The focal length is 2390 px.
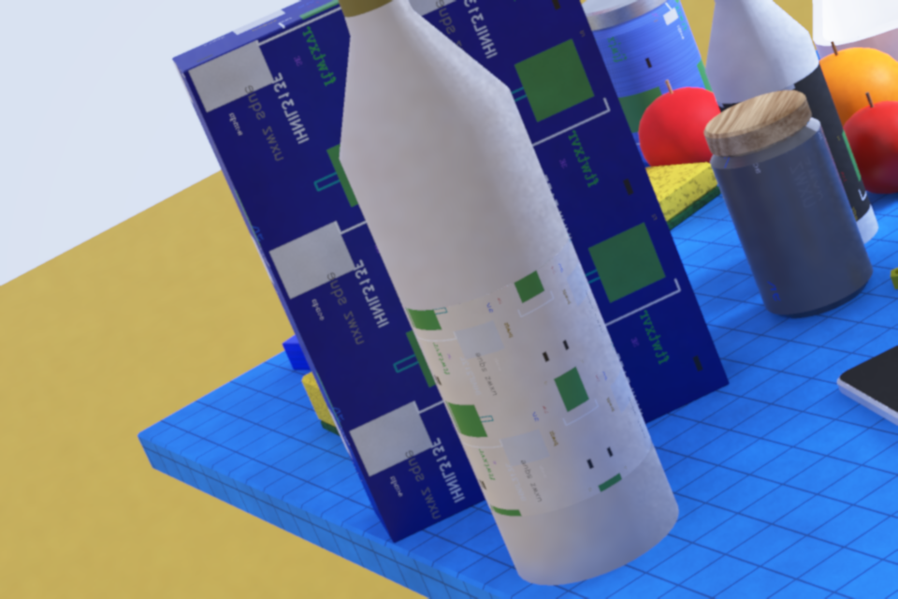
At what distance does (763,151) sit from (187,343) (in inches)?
138.28

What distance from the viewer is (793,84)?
4.643ft

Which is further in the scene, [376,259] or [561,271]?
[376,259]

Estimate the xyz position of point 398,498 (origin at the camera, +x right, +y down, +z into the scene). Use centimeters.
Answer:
(-2.8, 10.8, 130.1)

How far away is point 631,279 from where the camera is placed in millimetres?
1302

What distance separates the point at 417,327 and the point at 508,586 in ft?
0.477

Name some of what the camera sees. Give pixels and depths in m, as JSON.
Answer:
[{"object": "jar", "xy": [788, 205], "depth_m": 1.346}]

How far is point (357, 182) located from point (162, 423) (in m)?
0.581

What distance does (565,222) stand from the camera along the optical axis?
128.6 centimetres

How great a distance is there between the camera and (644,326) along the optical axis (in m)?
1.309

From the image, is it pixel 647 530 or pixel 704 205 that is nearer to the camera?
pixel 647 530

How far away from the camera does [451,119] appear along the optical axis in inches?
43.44

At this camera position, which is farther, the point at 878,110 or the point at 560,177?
the point at 878,110

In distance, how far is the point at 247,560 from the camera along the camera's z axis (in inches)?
140.88

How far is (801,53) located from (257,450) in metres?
0.429

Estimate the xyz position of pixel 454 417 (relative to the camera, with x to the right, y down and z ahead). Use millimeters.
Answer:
(3, 58, 1171)

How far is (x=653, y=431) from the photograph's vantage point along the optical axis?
1309mm

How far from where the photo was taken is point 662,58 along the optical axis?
1.739 metres
